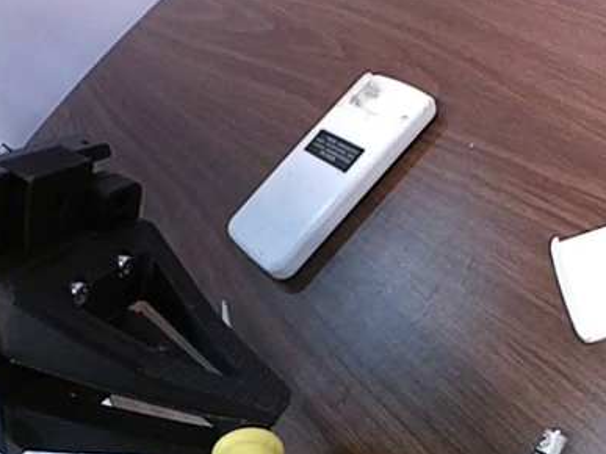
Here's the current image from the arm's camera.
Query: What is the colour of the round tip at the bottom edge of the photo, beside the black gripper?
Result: Yellow
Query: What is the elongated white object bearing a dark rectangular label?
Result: It appears to be a remote control lying face down.
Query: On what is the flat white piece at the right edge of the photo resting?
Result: The flat white piece is resting on a brown surface with a wood-grain pattern.
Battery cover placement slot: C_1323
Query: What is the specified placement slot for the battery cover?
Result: C_1323
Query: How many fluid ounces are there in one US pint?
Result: There are 16 US fluid ounces in one US liquid pint.
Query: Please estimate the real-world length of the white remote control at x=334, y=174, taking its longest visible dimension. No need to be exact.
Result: 132 millimetres.
